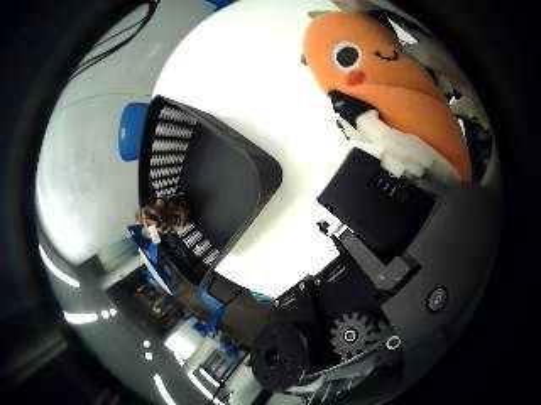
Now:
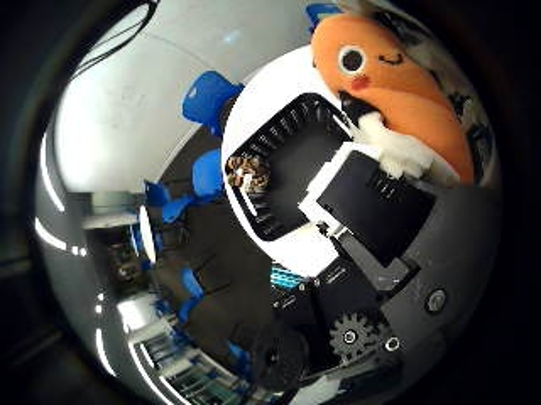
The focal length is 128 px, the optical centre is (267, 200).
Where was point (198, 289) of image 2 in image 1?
[217, 303]
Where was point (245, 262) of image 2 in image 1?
hidden
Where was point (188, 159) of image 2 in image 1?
hidden
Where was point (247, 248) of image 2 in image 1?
hidden
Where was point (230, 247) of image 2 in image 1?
hidden
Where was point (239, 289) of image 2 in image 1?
hidden
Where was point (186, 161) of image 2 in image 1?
hidden
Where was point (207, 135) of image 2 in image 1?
hidden
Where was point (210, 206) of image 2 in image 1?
hidden
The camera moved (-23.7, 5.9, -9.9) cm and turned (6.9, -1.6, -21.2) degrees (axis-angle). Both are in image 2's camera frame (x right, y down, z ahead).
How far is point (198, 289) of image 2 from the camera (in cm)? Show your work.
Match in image 1: (217, 303)
Lens distortion: too large to triangulate
Estimated depth ≈ 133.7 cm
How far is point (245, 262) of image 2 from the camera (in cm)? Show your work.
Match in image 1: hidden, so can't triangulate
Estimated depth ≈ 153.8 cm
